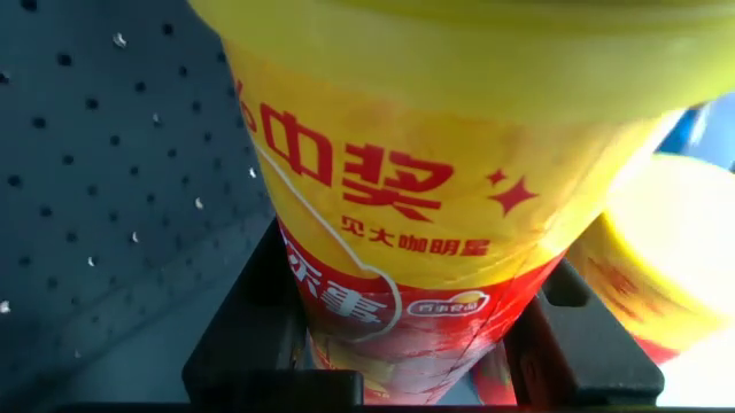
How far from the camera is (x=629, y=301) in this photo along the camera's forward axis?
0.138 m

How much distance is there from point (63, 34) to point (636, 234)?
0.245 meters

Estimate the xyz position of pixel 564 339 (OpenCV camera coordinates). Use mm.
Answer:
(38, 24, 74)

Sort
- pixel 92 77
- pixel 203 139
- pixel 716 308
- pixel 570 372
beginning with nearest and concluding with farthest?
pixel 570 372, pixel 716 308, pixel 92 77, pixel 203 139

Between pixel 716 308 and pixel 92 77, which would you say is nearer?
pixel 716 308

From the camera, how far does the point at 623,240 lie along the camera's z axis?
0.436ft

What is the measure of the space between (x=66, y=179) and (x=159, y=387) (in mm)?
163

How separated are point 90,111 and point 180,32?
0.061 metres

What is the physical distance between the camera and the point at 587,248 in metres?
0.147

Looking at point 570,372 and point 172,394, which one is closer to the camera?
point 570,372

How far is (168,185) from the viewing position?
0.251 meters

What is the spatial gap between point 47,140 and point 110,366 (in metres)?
0.182

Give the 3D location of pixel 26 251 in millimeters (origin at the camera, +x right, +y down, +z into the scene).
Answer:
(-187, 21, 213)

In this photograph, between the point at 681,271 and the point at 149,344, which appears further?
the point at 149,344

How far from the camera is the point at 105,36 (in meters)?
0.180

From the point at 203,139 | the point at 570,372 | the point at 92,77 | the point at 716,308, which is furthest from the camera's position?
the point at 203,139

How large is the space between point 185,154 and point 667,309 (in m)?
0.257

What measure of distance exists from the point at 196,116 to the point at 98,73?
5.7 cm

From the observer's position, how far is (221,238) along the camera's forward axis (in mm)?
312

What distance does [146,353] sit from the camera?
0.963 ft

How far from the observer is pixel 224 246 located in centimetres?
32.0

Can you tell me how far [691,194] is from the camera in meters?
0.144

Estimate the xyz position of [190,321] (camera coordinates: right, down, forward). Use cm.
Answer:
(-14.2, 8.8, 31.2)
